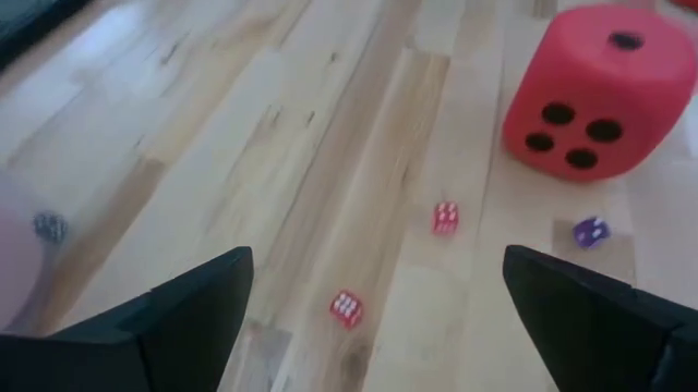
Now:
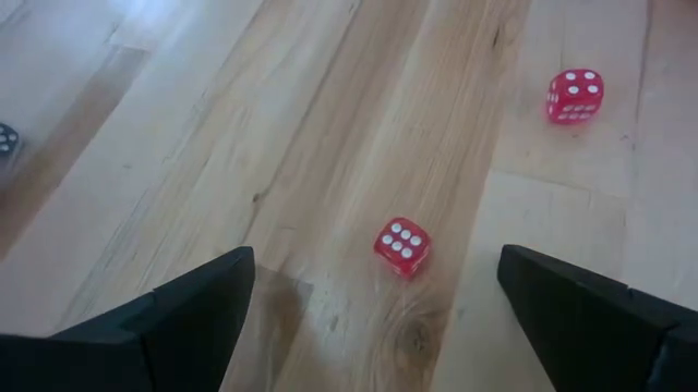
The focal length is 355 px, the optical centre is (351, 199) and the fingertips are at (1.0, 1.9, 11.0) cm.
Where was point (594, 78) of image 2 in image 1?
[454, 208]
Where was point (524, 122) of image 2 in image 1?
[418, 232]
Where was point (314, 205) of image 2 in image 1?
[292, 281]
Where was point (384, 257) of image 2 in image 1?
[335, 315]
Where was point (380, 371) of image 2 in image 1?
[332, 385]
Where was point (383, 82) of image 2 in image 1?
[336, 198]
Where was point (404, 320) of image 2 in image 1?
[346, 353]
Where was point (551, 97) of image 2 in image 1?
[432, 219]
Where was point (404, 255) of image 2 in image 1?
[347, 313]
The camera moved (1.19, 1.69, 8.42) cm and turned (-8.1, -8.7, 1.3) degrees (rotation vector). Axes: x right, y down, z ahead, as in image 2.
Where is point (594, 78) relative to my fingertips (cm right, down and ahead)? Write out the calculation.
In image 1: (454, 208)
Lens distortion: small
Corrected for the turn = (454, 208) rotated by (8.1, 8.7, -1.3) degrees = (516, 153)
Shift in x = 516 - 594 = -78 px
Pixels from centre = 516 - 351 = 165 px
Depth = (focal length * move right - pixels from centre * move ahead) / shift = (355 * 1.19 - 165 * 8.42) / (-78) = (422.45 - 1389.3) / (-78) = -966.85 / (-78) = 12.4 cm
Right of the camera ~ 8.7 cm
Down from the camera ~ -4.3 cm
From the fingertips = (right, down, depth) - fingertips = (8.7, -4.3, 12.4) - (1.0, 1.9, 11.0) = (7.7, -6.2, 1.4) cm
Between the fingers? no
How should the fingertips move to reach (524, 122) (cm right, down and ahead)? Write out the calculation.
In image 1: (418, 232)
Lens distortion: small
Corrected for the turn = (418, 232) rotated by (8.1, 8.7, -1.3) degrees = (476, 180)
Shift in y = 180 - 122 = 58 px
Pixels from centre = 180 - 199 = -19 px
Depth = (focal length * move down - pixels from centre * move ahead) / shift = (355 * 1.69 - (-19) * 8.42) / 58 = (599.95 - (-159.98)) / 58 = 759.93 / 58 = 13.1 cm
Right of the camera = (x - centre x) * depth / focal length = (524 - 351) * 13.1 / 355 = 6.4 cm
Down from the camera = (y - centre y) * depth / focal length = (122 - 199) * 13.1 / 355 = -2.8 cm
From the fingertips = (right, down, depth) - fingertips = (6.4, -2.8, 13.1) - (1.0, 1.9, 11.0) = (5.4, -4.7, 2.1) cm
Between the fingers? no
